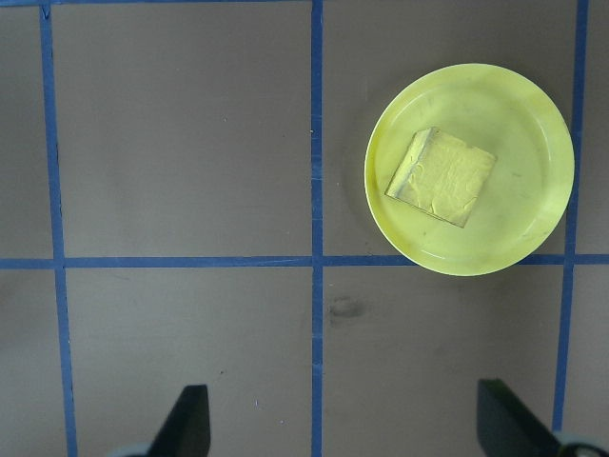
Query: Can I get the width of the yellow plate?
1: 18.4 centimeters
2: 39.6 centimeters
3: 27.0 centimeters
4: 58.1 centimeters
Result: 1
